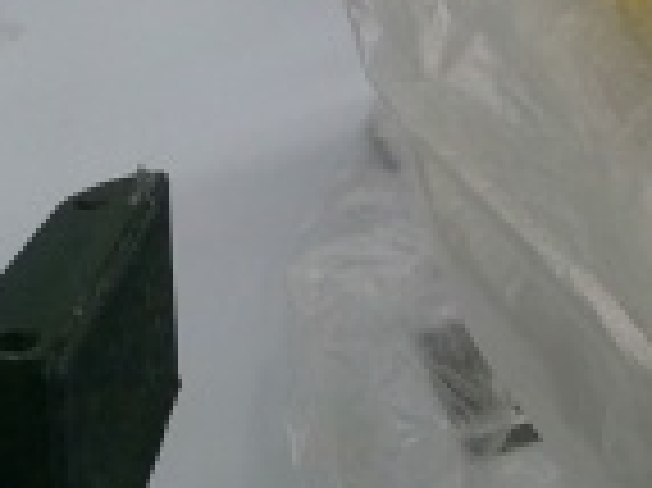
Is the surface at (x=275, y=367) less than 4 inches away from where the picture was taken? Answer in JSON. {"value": false}
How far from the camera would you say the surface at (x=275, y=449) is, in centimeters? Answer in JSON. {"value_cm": 18.1}
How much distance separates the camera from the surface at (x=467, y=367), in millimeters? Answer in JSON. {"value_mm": 188}
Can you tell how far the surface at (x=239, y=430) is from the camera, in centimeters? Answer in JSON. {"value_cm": 18.3}
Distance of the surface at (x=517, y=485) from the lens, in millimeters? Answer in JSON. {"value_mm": 172}
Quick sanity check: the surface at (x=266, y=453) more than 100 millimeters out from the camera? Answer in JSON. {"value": true}
